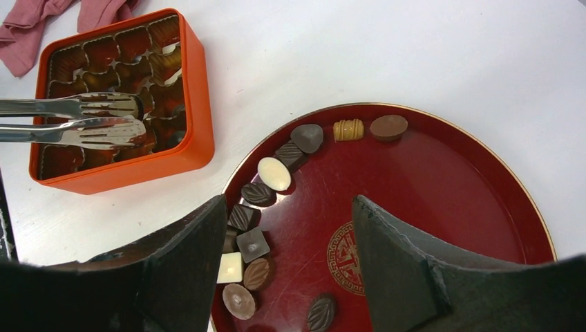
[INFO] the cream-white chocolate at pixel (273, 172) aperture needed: 2.7 centimetres
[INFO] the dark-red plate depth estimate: 29.4 centimetres
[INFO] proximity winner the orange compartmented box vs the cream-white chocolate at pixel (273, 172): the cream-white chocolate
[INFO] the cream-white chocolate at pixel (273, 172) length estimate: 4.0 centimetres
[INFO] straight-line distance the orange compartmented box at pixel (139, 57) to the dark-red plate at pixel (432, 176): 36.0 centimetres
